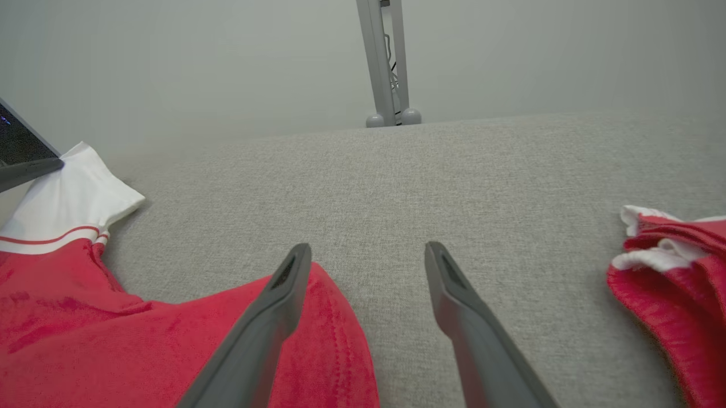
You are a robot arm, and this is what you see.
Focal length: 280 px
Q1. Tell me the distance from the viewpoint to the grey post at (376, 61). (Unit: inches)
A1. 20.9in

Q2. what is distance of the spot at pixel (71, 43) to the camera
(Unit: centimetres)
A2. 58.6cm

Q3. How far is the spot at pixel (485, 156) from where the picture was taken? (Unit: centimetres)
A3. 23.1cm

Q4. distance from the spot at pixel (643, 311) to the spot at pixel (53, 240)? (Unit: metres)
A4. 0.379m

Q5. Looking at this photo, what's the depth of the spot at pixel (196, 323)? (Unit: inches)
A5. 5.7in

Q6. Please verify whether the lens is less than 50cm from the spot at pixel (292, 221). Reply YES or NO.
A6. YES

